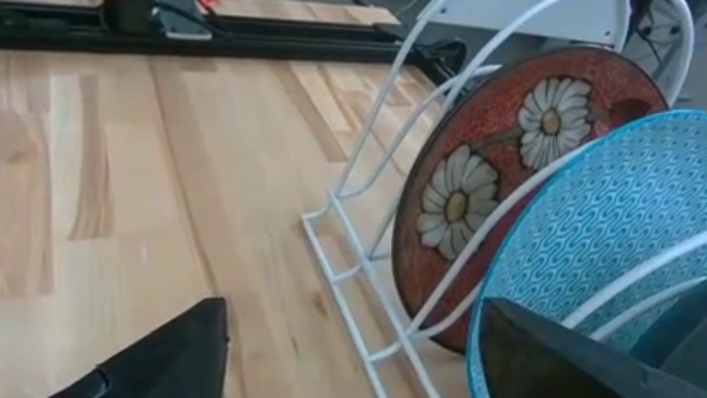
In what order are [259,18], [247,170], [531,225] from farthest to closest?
[259,18], [247,170], [531,225]

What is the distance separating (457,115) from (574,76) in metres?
0.079

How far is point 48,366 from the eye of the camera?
30.4 centimetres

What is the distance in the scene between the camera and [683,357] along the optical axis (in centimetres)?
24.0

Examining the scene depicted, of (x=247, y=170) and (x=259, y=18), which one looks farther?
(x=259, y=18)

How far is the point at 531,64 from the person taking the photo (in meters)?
0.333

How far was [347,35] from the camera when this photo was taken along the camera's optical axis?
29.38 inches

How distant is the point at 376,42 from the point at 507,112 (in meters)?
0.436

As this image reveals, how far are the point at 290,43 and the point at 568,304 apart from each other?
0.489 m

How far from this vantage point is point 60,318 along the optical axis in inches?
13.04

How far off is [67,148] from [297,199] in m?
0.197

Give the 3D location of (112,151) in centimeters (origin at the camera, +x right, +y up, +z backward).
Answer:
(-20.6, 4.0, -46.8)

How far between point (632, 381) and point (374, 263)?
14.71 inches

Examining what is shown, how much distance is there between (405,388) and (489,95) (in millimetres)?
190

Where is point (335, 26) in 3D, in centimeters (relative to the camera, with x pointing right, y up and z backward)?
(-2.5, 22.7, -75.0)

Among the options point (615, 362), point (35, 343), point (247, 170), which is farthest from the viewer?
point (247, 170)

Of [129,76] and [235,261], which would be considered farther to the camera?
[129,76]

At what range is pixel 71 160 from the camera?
446 mm

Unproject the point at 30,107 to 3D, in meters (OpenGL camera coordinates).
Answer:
(-0.289, 0.082, -0.486)

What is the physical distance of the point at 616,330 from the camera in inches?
10.40

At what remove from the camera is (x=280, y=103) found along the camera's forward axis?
1.973 feet

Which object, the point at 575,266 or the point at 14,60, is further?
the point at 14,60

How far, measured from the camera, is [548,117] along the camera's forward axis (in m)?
0.356
